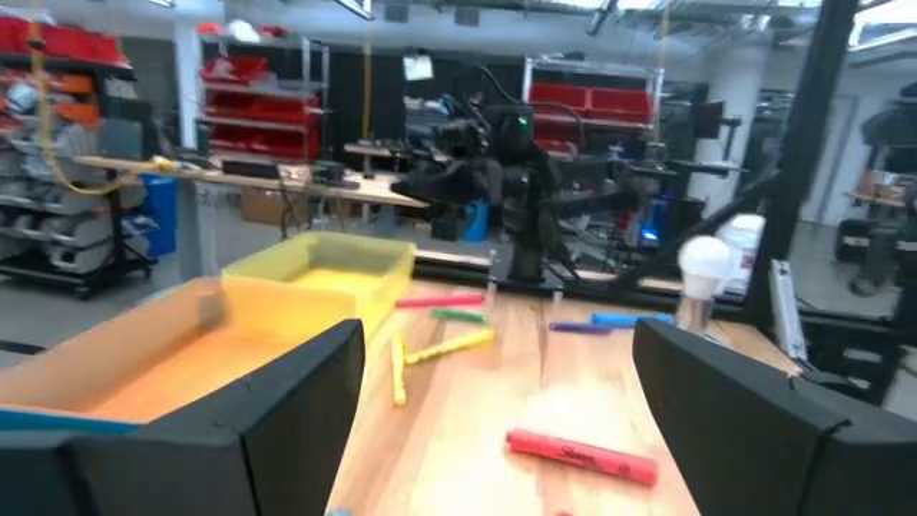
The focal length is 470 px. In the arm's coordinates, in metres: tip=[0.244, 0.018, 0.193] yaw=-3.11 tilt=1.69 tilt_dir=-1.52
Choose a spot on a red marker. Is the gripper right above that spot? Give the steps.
Red marker: at (638, 467)
Spot straight below the gripper: below the picture
Error right in the picture ≈ 0.149 m
Error up in the picture ≈ 0.216 m
Picture right, in the arm's axes = (cos(yaw), sin(yaw)) = (cos(-3.11), sin(-3.11)) = (-1.000, -0.032)
Picture up, in the arm's axes = (-sin(yaw), cos(yaw)) = (0.032, -1.000)
Move = error right × picture right + error up × picture up = 0.149 × (-1.000, -0.032) + 0.216 × (0.032, -1.000) = (-0.142, -0.221) m
New position = tip + move = (0.244, 0.018) + (-0.142, -0.221) = (0.102, -0.203) m
Length of the move = √((-0.142)² + (-0.221)²) = 0.263 m
Lined up (within 0.02 m)? 0.263 ≥ 0.02, so no
